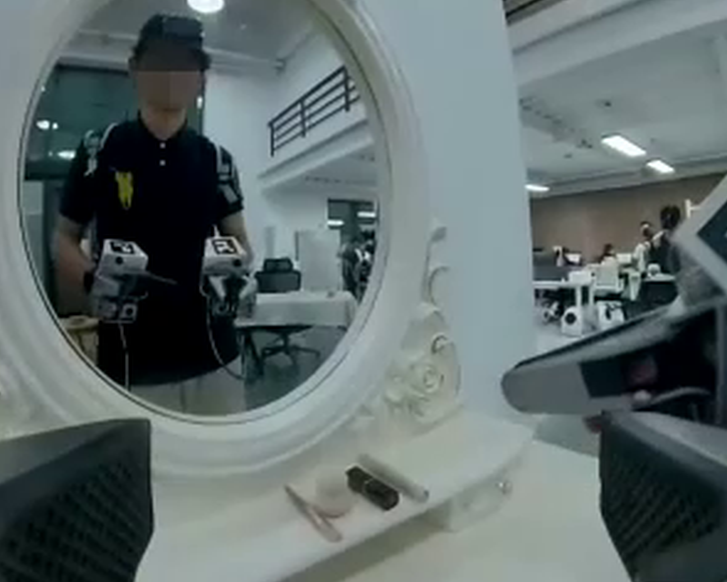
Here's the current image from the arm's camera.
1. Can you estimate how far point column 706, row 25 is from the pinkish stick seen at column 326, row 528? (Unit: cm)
Around 302.0 cm
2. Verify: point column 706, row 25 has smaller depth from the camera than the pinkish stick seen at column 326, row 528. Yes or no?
No
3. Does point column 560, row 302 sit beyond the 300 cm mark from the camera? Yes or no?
Yes
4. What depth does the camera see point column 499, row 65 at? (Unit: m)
Around 0.760 m
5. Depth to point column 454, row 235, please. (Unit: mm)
Around 640 mm
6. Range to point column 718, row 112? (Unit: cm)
Around 269.6 cm
